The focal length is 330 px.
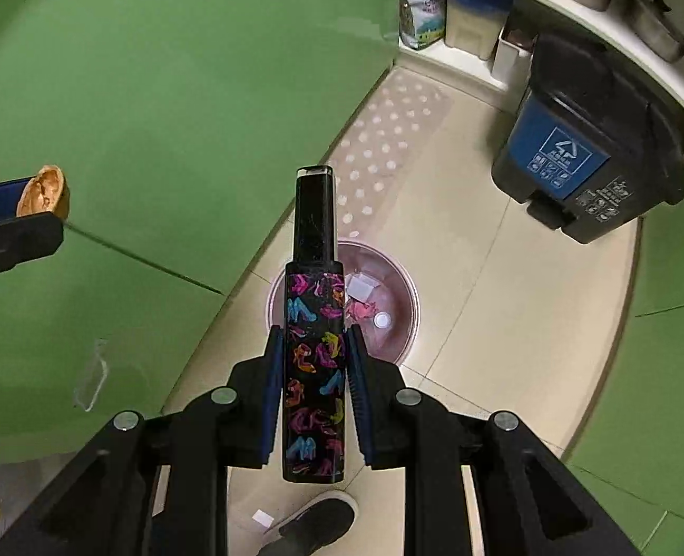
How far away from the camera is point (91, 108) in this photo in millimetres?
194

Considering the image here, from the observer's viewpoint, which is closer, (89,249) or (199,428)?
(199,428)

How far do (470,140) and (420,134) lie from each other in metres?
0.14

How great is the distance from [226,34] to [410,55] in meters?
0.70

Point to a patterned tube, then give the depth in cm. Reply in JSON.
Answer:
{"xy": [314, 336], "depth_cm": 11.0}

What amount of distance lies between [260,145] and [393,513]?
0.82 metres

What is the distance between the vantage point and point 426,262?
72.0cm

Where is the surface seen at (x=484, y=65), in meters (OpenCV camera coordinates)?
(0.425, -0.592, 0.720)

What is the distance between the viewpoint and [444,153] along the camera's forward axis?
2.533 feet

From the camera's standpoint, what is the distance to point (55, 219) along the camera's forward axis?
0.08 meters

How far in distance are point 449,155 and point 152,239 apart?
713 millimetres

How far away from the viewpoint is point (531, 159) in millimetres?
571

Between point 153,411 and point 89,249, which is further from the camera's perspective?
point 153,411

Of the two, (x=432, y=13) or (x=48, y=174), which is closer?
(x=48, y=174)

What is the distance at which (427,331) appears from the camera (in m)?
0.69

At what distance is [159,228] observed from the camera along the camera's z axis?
37.8 centimetres

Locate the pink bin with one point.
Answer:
(394, 283)

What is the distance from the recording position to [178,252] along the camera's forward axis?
44.2 cm

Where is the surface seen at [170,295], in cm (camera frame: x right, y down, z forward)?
(-27.7, 3.3, 47.6)
